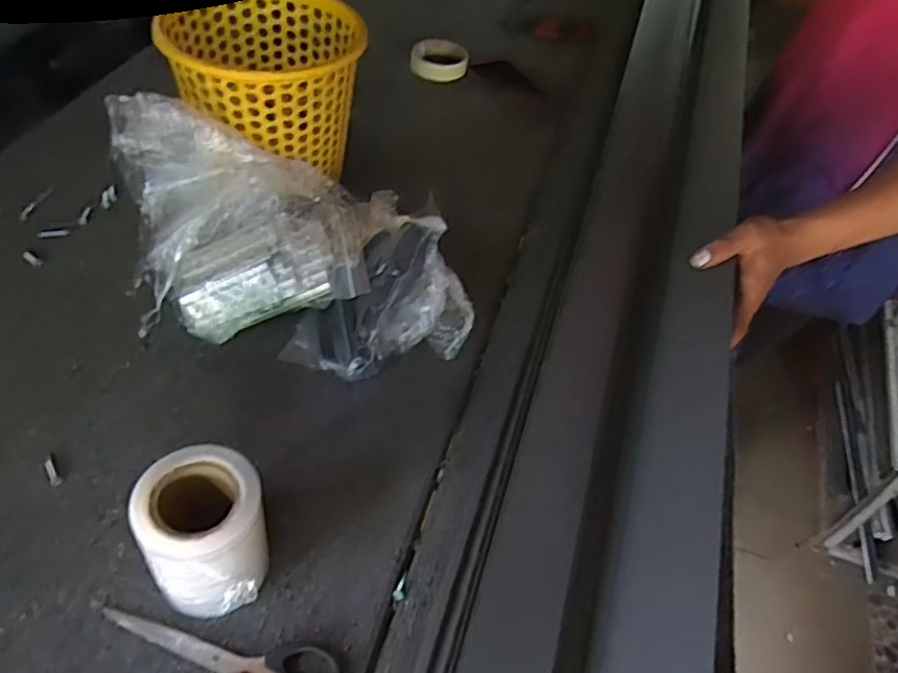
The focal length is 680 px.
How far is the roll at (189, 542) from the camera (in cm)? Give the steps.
Endpoints: (202, 444), (202, 618)
Real span ≈ 12.0 cm
Span in pixels = 618 − 444 = 174 px
Depth = focal length × real span ÷ span in pixels = 680 × 12.0 ÷ 174 = 46.9 cm
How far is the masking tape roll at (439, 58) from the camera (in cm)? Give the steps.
Endpoints: (409, 61), (468, 61)
Real span ≈ 8.9 cm
Span in pixels = 468 − 409 = 59 px
Depth = focal length × real span ÷ span in pixels = 680 × 8.9 ÷ 59 = 102.6 cm
